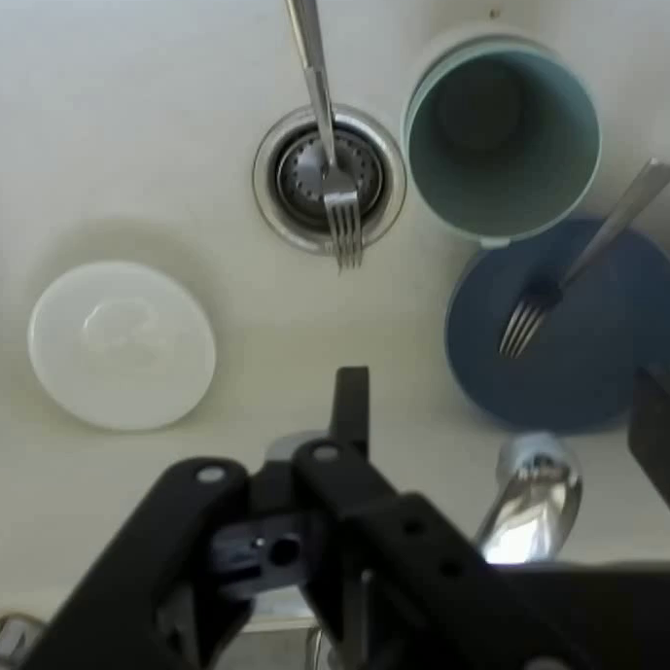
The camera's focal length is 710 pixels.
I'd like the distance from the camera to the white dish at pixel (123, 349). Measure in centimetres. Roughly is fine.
54
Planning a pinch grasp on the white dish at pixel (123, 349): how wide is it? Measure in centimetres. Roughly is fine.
14
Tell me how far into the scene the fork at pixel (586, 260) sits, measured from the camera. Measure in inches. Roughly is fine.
19
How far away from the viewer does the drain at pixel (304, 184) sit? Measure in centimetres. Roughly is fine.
53
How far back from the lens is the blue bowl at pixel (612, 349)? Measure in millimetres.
518
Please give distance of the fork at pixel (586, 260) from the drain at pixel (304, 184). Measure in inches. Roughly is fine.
8
